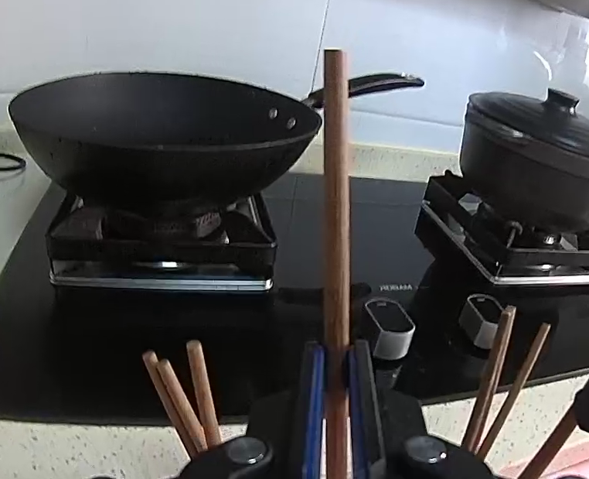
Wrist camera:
**Question:** Depth estimate for the point at (547, 382), please. In mm, please. Return JSON.
**Answer:** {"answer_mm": 382}

**Question:** Depth estimate for the point at (43, 414), please. In mm, please. Return JSON.
**Answer:** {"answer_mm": 280}

**Question:** Depth estimate for the point at (25, 25), please. In mm, please. Return JSON.
**Answer:** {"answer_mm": 595}

**Question:** Depth estimate for the point at (536, 438), please. In mm, please. Return JSON.
**Answer:** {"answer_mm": 319}

**Question:** Depth estimate for the point at (379, 86), please. In mm, please. Return JSON.
**Answer:** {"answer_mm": 583}

